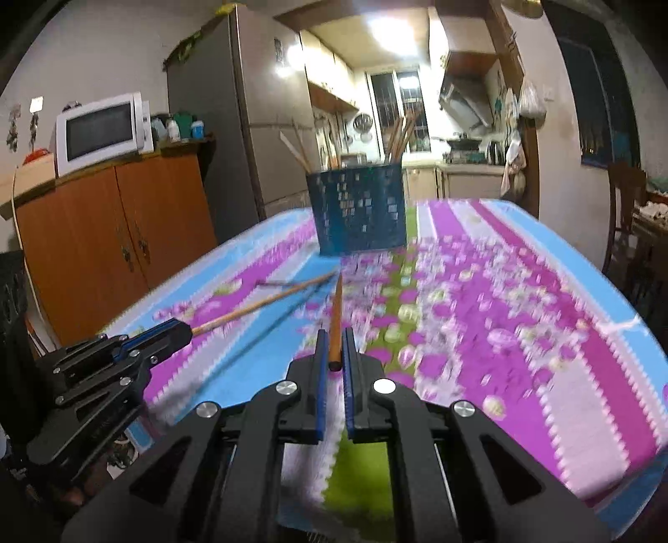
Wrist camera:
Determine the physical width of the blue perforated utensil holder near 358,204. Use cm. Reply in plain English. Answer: I'd say 14 cm.
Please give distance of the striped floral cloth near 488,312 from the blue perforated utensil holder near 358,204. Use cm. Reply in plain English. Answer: That's roughly 24 cm.
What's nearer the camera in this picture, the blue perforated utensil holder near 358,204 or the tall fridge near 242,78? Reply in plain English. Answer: the blue perforated utensil holder
